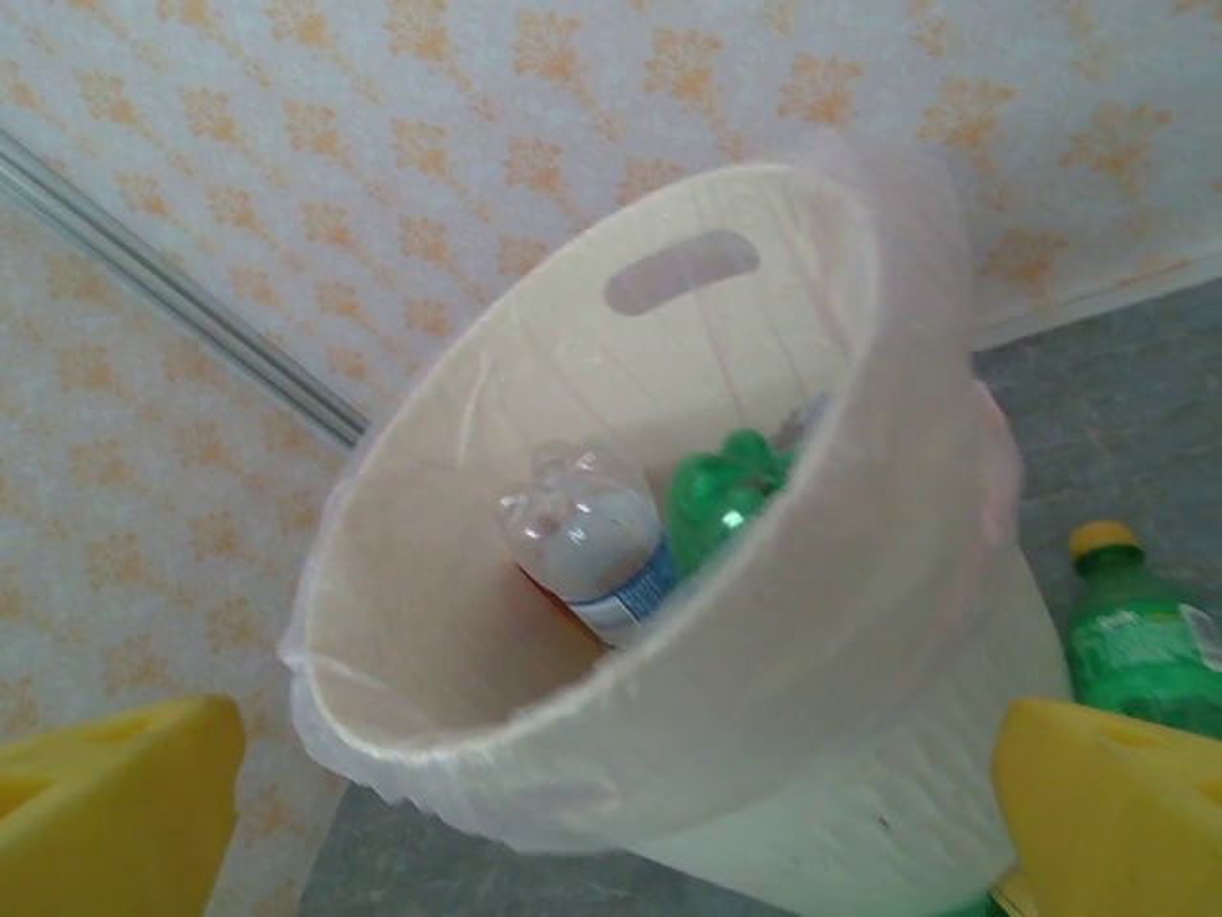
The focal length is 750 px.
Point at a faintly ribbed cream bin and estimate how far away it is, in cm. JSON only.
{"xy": [787, 746], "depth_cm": 19.8}
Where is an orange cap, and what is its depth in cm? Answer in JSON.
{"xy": [1104, 533], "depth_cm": 38.2}
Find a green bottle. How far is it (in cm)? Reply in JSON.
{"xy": [1142, 639], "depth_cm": 32.6}
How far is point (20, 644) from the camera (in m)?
0.619
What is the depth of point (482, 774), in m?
0.191
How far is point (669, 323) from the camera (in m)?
0.392
